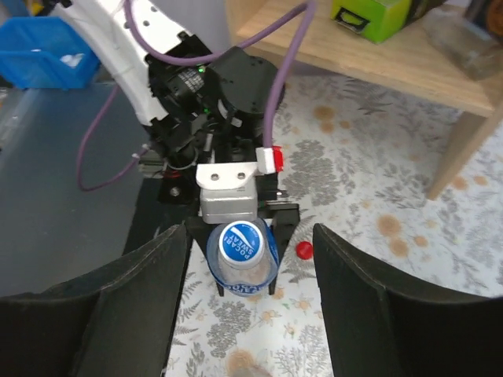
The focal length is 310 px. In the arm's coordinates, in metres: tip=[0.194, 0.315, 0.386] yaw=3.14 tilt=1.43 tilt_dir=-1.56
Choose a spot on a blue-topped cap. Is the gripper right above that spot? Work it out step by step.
Blue-topped cap: at (241, 239)
Going straight down, the gripper lands at: (256, 267)
Offset right in the picture ≈ -0.009 m
Offset up in the picture ≈ 0.016 m
Picture right, in the arm's axes = (cos(yaw), sin(yaw)) = (cos(3.14), sin(3.14)) = (-1.000, 0.002)
Picture up, in the arm's axes = (-sin(yaw), cos(yaw)) = (-0.002, -1.000)
Move = offset right × picture right + offset up × picture up = -0.009 × (-1.000, 0.002) + 0.016 × (-0.002, -1.000) = (0.009, -0.016) m
New position = tip + move = (0.194, 0.315) + (0.009, -0.016) = (0.203, 0.299) m
Distance to move = √(0.009² + (-0.016)²) = 0.018 m
Lined up (within 0.02 m)? 0.018 < 0.02, so yes
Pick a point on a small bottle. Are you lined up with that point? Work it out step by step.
Small bottle: at (464, 42)
Going straight down, the gripper lands at: (256, 267)
Offset right in the picture ≈ 0.258 m
Offset up in the picture ≈ 0.297 m
Picture right, in the arm's axes = (cos(yaw), sin(yaw)) = (cos(3.14), sin(3.14)) = (-1.000, 0.002)
Picture up, in the arm's axes = (-sin(yaw), cos(yaw)) = (-0.002, -1.000)
Move = offset right × picture right + offset up × picture up = 0.258 × (-1.000, 0.002) + 0.297 × (-0.002, -1.000) = (-0.259, -0.296) m
New position = tip + move = (0.194, 0.315) + (-0.259, -0.296) = (-0.065, 0.019) m
Distance to move = √((-0.259)² + (-0.296)²) = 0.393 m
Lined up (within 0.02 m)? 0.393 ≥ 0.02, so no
